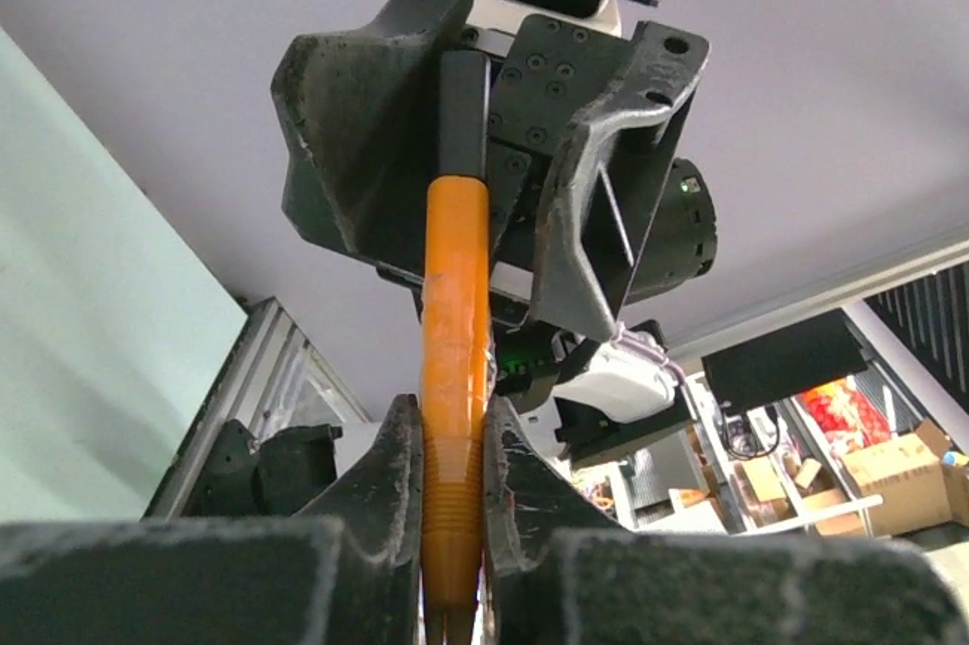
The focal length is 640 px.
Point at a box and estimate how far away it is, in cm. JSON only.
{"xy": [893, 468], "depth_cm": 366.4}
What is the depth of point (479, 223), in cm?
14.6
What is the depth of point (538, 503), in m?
0.084
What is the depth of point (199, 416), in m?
0.644
